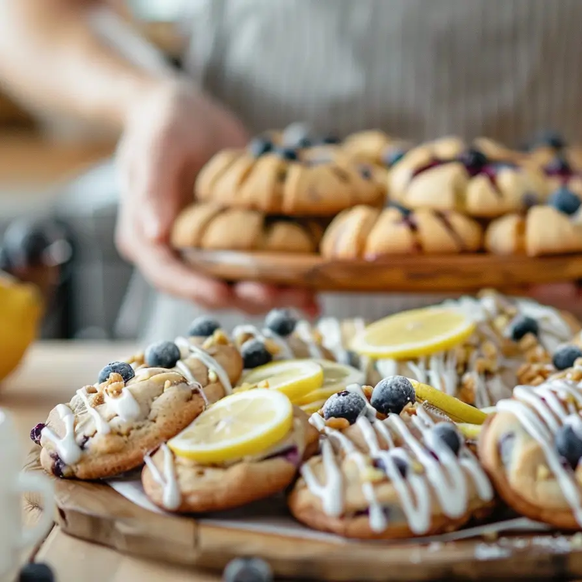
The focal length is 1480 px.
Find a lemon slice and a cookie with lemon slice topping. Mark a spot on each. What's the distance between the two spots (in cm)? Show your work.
Lemon slice: pixel (236, 427), depth ≈ 59.8 cm
Cookie with lemon slice topping: pixel (231, 455), depth ≈ 58.4 cm
Gap across the image ≈ 0.9 cm
Depth gap = 59.8 - 58.4 = 1.4 cm
Total distance = sqrt(gap across the image^2 + depth gap^2) = sqrt(0.9^2 + 1.4^2) = 1.7 cm
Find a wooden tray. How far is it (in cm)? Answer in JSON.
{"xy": [408, 268], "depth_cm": 85.0}
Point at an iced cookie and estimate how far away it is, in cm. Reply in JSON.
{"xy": [390, 469], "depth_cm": 57.6}
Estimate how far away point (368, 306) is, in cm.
107.2
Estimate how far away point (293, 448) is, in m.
0.593
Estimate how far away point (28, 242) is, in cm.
117.3
